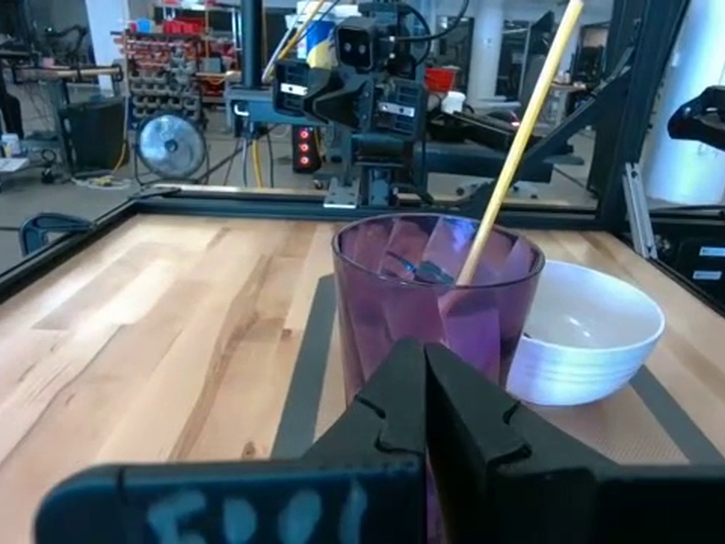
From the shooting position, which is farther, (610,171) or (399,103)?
(610,171)

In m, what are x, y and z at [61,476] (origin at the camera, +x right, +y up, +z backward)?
(-0.209, -0.142, -0.344)

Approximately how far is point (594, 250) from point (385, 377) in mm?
766

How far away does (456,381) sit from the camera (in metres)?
0.083

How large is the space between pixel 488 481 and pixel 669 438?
16.08 inches

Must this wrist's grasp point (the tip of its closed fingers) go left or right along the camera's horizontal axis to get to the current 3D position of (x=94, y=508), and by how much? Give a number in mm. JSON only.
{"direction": "left", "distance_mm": 35}

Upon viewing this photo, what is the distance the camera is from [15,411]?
39.5 cm

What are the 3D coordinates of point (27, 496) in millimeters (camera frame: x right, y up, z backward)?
(-223, -150, -331)

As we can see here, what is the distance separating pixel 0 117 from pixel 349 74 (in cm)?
439.3

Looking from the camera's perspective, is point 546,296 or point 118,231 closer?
point 546,296

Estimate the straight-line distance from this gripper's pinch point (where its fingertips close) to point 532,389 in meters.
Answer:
0.322

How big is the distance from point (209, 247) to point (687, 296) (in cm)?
64.7

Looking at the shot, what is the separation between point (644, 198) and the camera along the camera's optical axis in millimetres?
765

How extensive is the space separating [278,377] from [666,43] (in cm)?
72.8

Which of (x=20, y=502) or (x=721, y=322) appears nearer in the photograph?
(x=20, y=502)

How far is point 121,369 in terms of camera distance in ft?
1.442

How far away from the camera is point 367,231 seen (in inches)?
10.09

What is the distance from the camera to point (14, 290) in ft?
1.885

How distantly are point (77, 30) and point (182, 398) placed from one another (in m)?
5.035

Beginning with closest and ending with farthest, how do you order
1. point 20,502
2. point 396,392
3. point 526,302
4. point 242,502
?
point 242,502 → point 396,392 → point 526,302 → point 20,502

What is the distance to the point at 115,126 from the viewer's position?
4.059m

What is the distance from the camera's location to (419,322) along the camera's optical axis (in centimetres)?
20.0

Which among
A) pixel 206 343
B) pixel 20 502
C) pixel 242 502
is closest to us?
pixel 242 502

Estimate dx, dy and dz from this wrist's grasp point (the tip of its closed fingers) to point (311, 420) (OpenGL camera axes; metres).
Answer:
(-0.054, -0.098, -0.279)

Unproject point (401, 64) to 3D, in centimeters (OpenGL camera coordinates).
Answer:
(4.6, 24.3, -57.3)

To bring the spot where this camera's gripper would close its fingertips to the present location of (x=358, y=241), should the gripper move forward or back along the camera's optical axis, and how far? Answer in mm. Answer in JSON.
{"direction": "forward", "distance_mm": 141}

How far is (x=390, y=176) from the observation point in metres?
0.769
